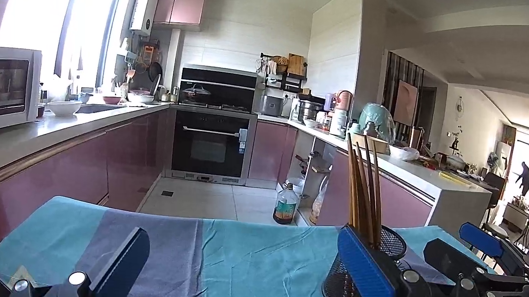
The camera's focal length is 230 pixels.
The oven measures 0.83 meters across.
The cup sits 0.24 meters from the camera.
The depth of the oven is 2.43 meters.
